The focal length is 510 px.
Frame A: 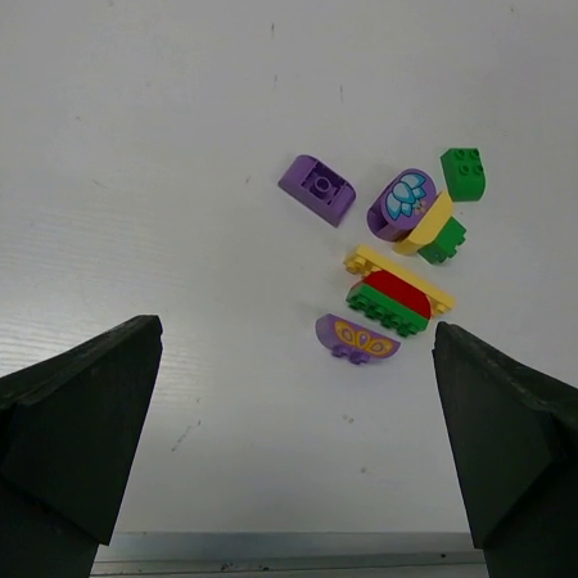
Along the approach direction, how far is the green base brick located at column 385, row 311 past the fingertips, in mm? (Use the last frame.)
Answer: about 151 mm
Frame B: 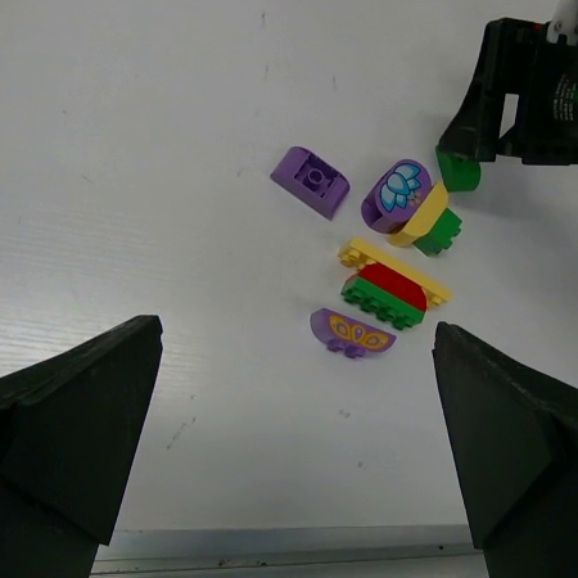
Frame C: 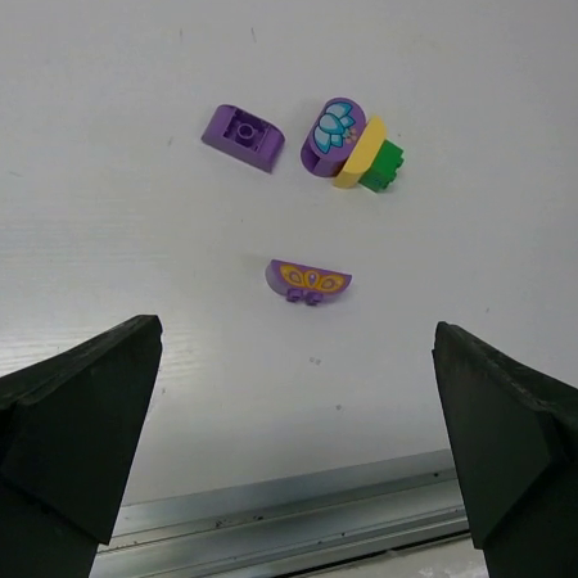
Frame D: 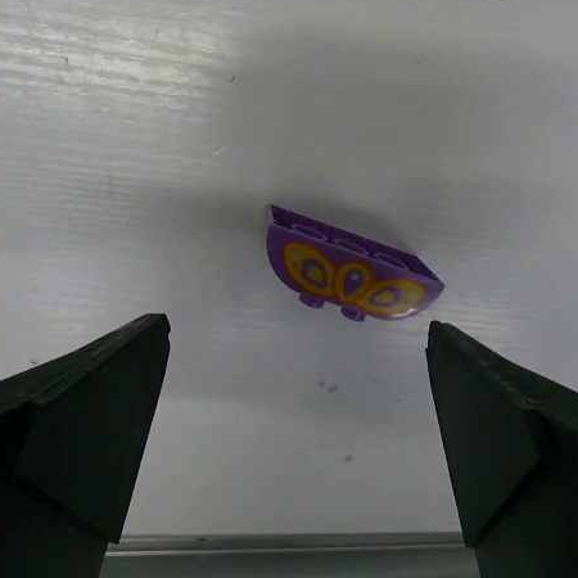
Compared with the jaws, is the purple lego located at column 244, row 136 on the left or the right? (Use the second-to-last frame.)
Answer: left
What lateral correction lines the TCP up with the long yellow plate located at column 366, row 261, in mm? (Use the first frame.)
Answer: 47 mm right
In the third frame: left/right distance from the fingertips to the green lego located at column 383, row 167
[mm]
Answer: 61 mm right
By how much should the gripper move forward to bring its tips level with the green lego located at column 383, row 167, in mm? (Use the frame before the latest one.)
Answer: about 254 mm
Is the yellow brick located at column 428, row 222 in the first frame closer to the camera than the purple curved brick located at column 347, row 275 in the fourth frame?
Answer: no
